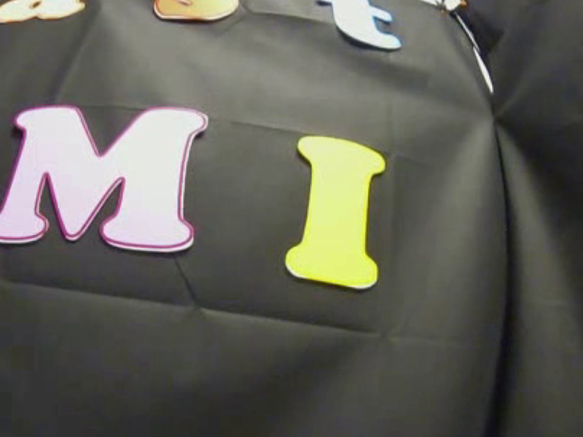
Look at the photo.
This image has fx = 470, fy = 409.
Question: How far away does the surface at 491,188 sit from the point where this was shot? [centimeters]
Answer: 90.3 cm

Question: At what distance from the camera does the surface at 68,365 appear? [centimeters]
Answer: 60.9 cm

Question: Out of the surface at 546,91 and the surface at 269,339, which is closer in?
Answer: the surface at 269,339

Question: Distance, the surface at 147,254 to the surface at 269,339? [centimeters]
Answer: 24.1 cm

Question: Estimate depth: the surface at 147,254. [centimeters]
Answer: 71.0 cm

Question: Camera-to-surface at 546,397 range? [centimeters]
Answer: 65.8 cm

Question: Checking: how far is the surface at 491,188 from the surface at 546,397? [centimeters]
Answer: 46.6 cm

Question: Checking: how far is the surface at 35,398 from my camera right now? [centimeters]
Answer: 57.5 cm

